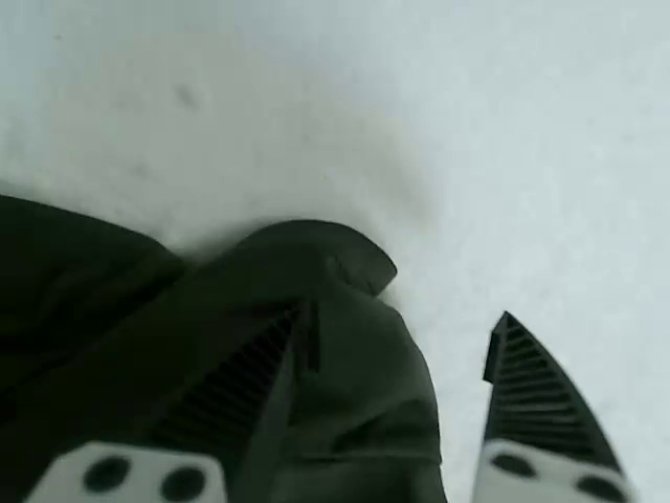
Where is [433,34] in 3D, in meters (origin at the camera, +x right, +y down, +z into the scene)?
(0.026, -0.065, 0.142)

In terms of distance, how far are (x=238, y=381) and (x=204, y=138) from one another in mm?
83

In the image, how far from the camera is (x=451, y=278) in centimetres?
15.5

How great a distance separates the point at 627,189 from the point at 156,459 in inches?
5.85

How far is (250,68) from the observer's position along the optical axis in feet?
0.478

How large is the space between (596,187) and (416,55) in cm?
7.0

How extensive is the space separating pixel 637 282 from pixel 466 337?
57mm

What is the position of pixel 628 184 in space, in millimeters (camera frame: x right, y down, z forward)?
(88, -21, 148)

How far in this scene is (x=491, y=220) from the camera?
15.2 centimetres

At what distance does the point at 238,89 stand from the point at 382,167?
51mm

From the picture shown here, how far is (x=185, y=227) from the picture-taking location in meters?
0.155

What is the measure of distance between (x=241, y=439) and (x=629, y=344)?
0.438 ft

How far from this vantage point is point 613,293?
6.07 inches

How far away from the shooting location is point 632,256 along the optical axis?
152 mm

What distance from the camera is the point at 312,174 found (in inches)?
5.93

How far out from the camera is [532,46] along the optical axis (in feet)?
0.466

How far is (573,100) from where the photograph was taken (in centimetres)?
14.4

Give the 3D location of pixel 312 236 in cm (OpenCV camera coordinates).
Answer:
(-1.0, -0.5, 14.8)
